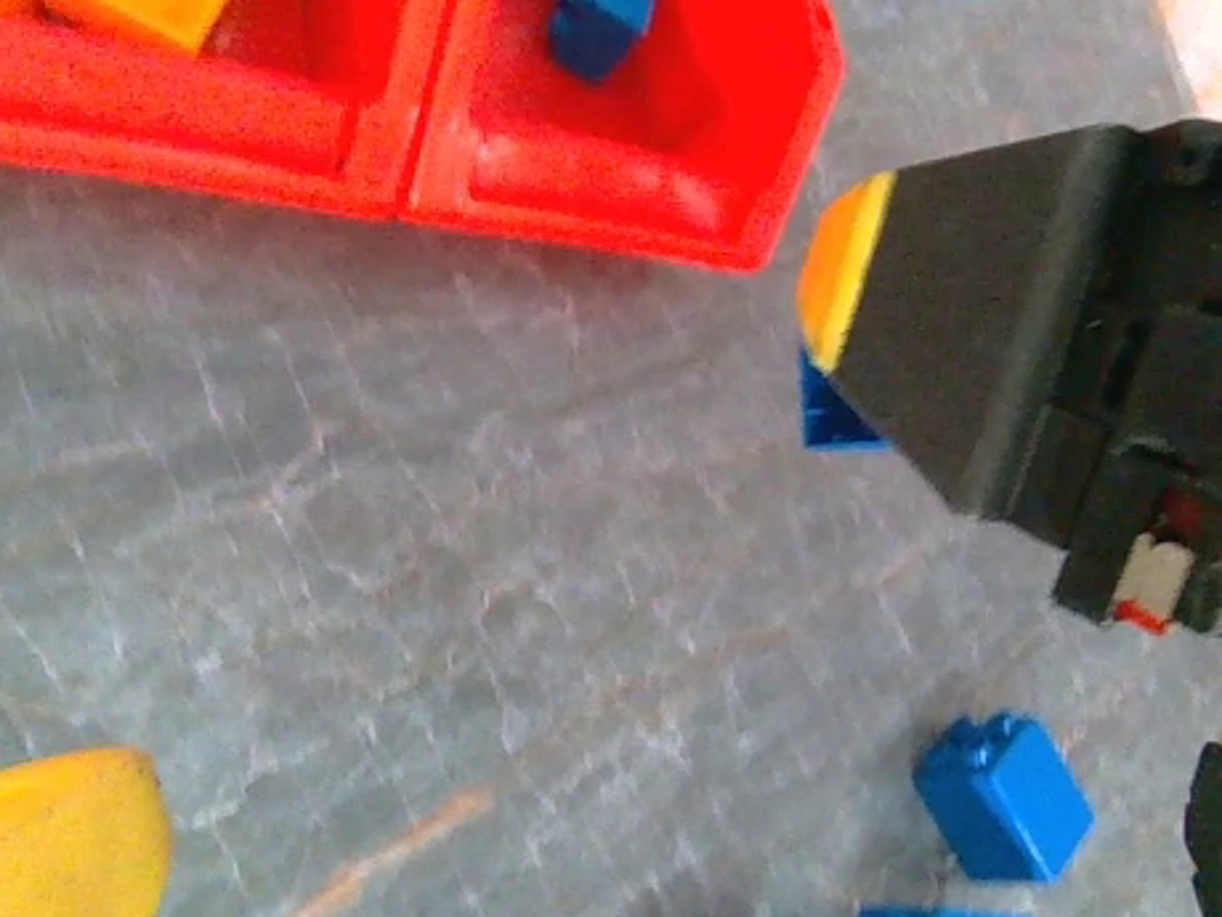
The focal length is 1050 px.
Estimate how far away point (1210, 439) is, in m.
0.121
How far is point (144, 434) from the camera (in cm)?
23.6
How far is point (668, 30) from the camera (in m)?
0.357
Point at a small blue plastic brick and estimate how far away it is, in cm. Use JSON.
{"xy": [1002, 796], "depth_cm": 30.6}
